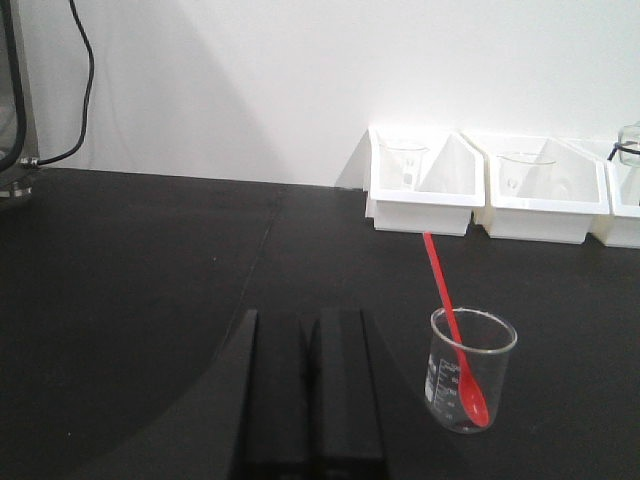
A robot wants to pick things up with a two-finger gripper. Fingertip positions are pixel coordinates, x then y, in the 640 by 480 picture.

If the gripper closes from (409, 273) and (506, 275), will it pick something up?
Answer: No

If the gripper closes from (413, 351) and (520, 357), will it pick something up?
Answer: Yes

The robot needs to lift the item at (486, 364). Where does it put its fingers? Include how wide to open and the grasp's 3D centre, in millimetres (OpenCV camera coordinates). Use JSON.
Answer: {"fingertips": [[411, 348], [519, 354]], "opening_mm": 77, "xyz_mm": [114, 97, 358]}

